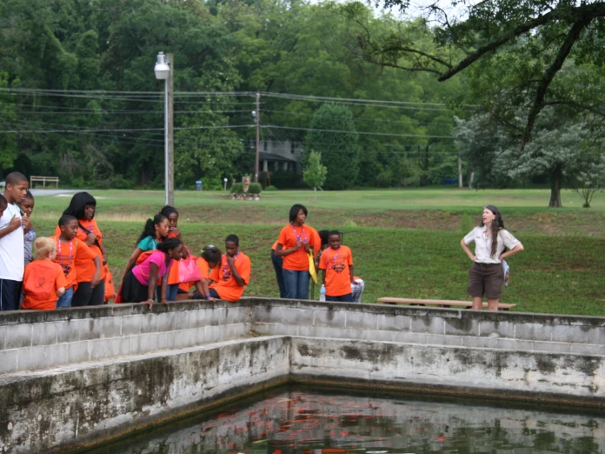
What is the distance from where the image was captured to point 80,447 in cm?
823

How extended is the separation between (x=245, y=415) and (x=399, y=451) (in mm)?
2289

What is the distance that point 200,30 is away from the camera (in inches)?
2998

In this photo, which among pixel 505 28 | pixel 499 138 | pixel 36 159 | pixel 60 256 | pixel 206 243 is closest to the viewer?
pixel 60 256

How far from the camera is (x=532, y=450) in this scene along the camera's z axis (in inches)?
360

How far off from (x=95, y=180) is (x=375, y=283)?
59208mm

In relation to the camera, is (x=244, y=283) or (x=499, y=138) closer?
(x=244, y=283)

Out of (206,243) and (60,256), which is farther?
(206,243)

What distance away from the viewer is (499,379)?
11446 mm

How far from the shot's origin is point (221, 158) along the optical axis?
74234mm

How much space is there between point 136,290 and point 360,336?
3.42m

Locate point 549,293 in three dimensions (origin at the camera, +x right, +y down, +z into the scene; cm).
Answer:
(516, 139, 1784)

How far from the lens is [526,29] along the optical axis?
54.2 ft

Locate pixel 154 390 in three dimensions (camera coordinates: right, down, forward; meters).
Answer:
(-1.64, 1.81, 9.41)

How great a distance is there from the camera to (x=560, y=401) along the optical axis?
36.8ft

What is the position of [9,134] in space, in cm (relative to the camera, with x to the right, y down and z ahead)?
(-2368, -750, 6873)

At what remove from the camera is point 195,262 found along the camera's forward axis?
39.6ft

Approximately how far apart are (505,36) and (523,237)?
7.83m

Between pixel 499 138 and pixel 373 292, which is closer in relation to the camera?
pixel 373 292

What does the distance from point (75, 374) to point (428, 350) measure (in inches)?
210

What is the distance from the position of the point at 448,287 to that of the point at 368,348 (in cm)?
690

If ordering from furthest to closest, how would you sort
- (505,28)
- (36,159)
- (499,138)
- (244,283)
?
(36,159) > (499,138) > (505,28) > (244,283)

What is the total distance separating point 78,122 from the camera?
74.3m
